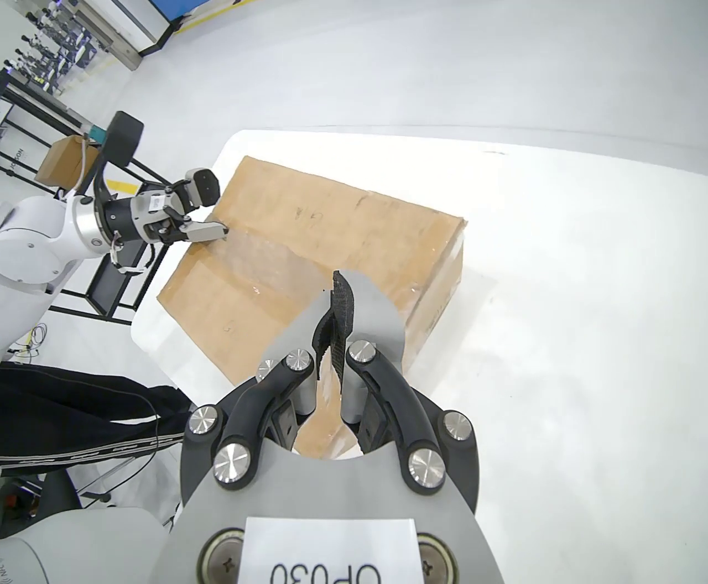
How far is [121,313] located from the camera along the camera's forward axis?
163.2 cm

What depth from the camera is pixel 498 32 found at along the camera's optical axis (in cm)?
121.2

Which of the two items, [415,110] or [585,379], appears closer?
[585,379]

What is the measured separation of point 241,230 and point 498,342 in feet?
1.155

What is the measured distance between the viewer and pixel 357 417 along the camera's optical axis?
88 millimetres

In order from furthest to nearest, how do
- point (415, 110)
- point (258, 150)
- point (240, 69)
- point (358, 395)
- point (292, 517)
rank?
point (240, 69), point (415, 110), point (258, 150), point (358, 395), point (292, 517)

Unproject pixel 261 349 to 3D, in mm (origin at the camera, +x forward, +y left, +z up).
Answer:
(269, 81, -66)

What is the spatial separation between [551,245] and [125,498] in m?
1.975

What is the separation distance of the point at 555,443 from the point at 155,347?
2.295 feet

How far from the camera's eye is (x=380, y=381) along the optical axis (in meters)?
0.077

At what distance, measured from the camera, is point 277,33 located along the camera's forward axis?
2.146 meters

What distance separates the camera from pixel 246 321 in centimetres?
28.8

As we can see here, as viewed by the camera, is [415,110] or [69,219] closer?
[69,219]

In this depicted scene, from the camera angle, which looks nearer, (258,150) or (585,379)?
(585,379)

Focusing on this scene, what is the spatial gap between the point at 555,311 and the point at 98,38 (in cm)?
519.4

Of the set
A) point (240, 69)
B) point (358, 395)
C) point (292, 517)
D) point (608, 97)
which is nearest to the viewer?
point (292, 517)

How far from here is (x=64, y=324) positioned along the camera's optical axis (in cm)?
200.8

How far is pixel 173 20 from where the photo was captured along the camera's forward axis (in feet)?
10.327

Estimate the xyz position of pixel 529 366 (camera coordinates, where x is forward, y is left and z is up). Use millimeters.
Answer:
(299, -224, -98)

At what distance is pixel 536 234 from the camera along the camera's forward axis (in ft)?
1.095

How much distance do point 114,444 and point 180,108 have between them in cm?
291.9

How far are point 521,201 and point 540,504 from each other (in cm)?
36.7

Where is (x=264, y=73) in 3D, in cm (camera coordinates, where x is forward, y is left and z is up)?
(201.4, 59.6, 167.0)
